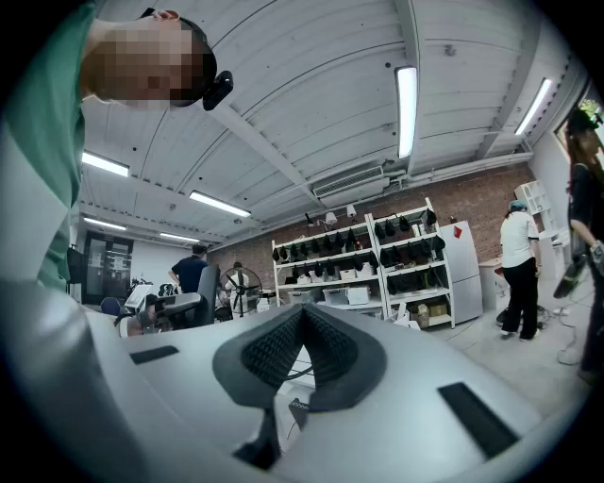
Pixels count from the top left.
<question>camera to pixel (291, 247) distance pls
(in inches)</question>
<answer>118.3 inches</answer>
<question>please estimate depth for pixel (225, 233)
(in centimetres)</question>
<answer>531.5 centimetres</answer>
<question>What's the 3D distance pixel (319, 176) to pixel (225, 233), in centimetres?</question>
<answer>453.3 centimetres</answer>
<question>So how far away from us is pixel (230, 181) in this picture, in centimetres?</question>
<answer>252.7 centimetres</answer>
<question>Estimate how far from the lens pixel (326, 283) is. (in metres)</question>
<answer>2.511 metres</answer>
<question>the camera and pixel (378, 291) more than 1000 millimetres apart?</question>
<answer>yep</answer>
